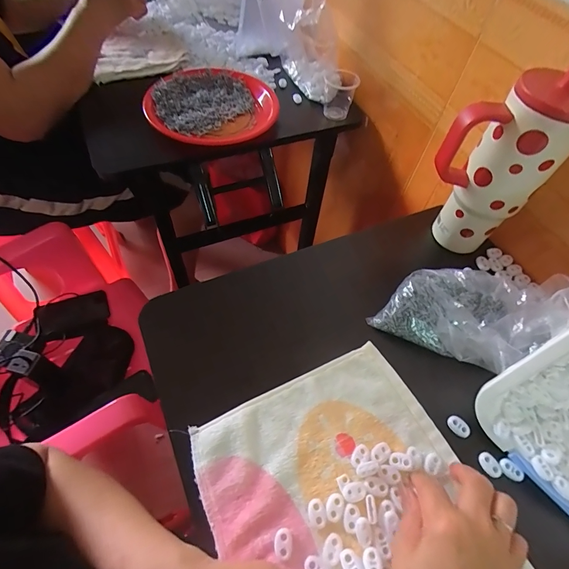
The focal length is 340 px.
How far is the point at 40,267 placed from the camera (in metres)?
0.819

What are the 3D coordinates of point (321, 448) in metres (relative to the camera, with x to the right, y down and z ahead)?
(0.036, 0.160, 0.337)

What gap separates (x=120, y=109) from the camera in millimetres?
644

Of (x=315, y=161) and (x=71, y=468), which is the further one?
(x=315, y=161)

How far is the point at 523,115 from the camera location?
33.7 centimetres

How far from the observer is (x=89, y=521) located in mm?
302

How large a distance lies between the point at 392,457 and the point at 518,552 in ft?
0.355

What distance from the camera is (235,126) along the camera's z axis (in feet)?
2.076

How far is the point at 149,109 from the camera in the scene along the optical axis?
0.616m

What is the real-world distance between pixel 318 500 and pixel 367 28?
2.516 feet

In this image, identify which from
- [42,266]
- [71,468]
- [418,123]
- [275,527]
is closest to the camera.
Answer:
[275,527]

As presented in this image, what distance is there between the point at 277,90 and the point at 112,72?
34.0 centimetres

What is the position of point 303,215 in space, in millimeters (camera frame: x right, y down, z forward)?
(49, -176, 880)

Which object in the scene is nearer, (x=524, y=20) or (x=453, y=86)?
(x=524, y=20)

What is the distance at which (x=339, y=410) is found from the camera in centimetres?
35.9

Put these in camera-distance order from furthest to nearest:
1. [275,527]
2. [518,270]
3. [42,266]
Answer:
1. [42,266]
2. [518,270]
3. [275,527]

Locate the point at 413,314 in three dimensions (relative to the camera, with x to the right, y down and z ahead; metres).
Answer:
(0.149, 0.035, 0.398)

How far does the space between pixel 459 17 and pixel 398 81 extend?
0.704ft

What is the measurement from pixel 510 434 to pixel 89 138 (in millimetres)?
844

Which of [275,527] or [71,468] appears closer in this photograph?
[275,527]

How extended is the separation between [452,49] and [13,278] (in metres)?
1.074

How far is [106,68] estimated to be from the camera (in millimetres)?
715

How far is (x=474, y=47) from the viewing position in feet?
1.489
